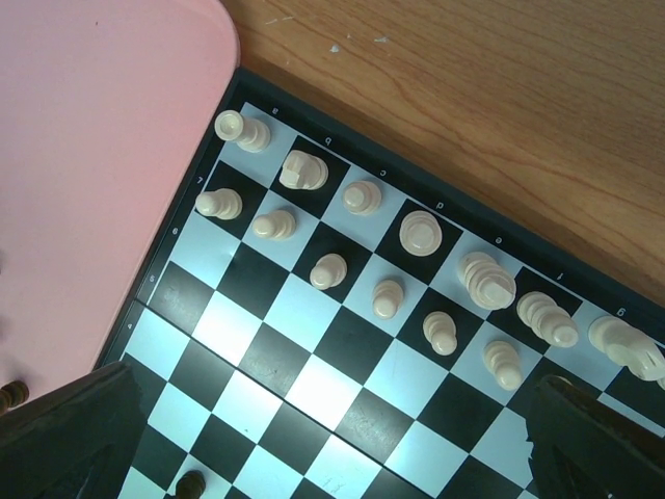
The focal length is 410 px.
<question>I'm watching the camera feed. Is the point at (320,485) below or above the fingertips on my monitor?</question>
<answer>The point at (320,485) appears below the fingertips in the picture.</answer>
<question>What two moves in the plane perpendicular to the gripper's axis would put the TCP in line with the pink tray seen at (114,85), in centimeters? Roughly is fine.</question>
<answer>The alignment correction needed for the pink tray seen at (114,85) in the tool frame is 13 cm to the left and 6 cm up.</answer>
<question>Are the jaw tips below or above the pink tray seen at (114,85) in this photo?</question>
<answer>In the photo, the jaw tips are below the pink tray seen at (114,85).</answer>
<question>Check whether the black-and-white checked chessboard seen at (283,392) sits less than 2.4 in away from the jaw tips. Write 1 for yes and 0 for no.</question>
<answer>0</answer>
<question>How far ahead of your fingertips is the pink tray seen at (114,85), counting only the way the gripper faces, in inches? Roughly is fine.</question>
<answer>7 in forward.</answer>
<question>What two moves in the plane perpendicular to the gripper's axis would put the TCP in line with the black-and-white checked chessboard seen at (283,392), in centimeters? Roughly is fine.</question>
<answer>You'd move 3 cm to the left and 10 cm down.</answer>
